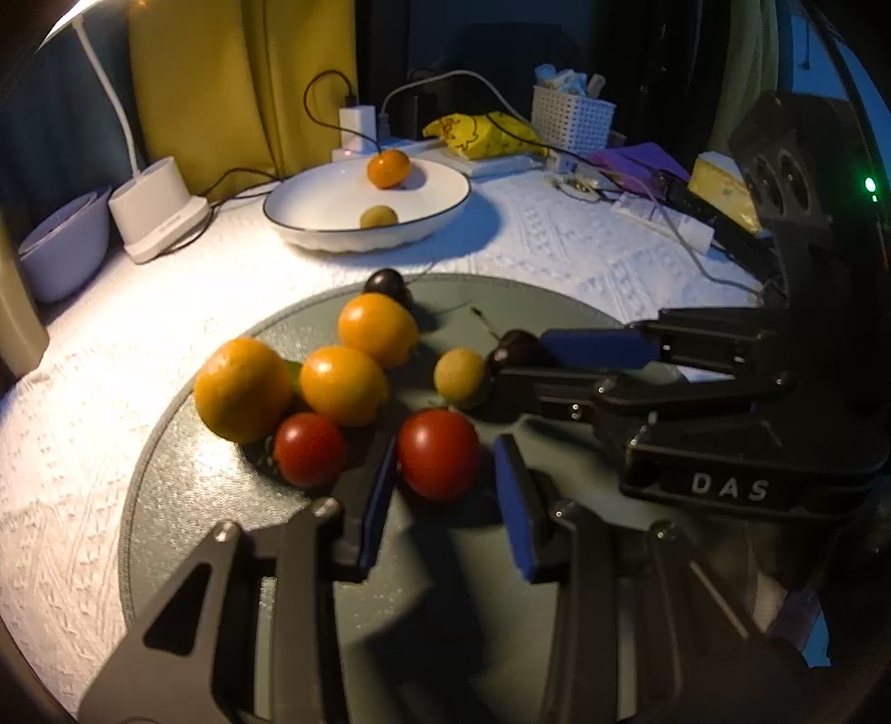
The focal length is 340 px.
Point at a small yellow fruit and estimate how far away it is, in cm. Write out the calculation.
Position in the image: (376, 325)
Edges: (344, 307), (412, 347)
Size in pixels = sqrt((412 - 344)**2 + (347 - 307)**2) = 79 px
Physical size ~ 3.6 cm
Distance from the camera = focal length * physical size / size in pixels = 340 * 3.6 / 79 = 15.5 cm
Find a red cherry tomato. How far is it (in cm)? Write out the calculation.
Position in the image: (437, 446)
Edges: (438, 409), (438, 501)
Size in pixels = 501 - 409 = 92 px
Physical size ~ 3.2 cm
Distance from the camera = focal length * physical size / size in pixels = 340 * 3.2 / 92 = 11.8 cm
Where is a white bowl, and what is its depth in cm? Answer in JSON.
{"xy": [317, 207], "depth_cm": 27.4}
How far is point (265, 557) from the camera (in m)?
0.063
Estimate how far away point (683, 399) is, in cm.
7.6
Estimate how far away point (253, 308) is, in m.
0.192
